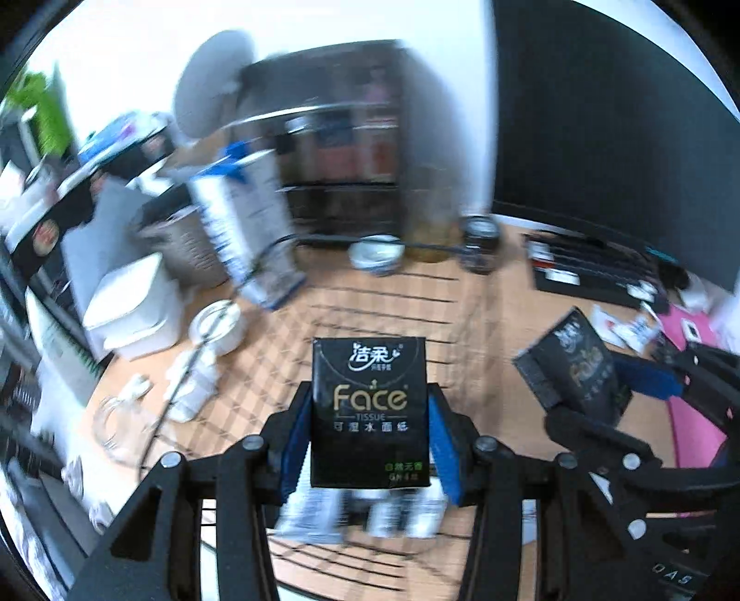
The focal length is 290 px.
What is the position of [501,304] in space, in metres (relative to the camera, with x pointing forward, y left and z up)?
(0.347, -0.178, 0.013)

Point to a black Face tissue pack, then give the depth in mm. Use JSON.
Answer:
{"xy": [368, 412], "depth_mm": 104}

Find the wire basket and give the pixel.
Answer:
(392, 296)

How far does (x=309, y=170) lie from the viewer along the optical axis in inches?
13.87

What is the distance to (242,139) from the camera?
1.053ft

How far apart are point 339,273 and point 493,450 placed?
36.2 centimetres

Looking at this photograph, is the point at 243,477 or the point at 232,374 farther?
the point at 232,374

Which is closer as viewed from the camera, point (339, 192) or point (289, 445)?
point (289, 445)

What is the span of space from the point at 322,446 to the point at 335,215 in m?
0.362

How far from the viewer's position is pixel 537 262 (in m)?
0.362

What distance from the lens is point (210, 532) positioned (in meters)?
0.187

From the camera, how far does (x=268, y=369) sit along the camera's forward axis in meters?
0.312

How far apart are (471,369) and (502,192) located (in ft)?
0.650

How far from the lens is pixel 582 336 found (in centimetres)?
10.7

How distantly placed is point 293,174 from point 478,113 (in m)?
0.309

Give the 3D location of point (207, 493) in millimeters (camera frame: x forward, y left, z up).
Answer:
(63, 48, -54)

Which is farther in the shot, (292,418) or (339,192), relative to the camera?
(339,192)

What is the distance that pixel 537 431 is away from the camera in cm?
23.5

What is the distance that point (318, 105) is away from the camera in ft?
0.920
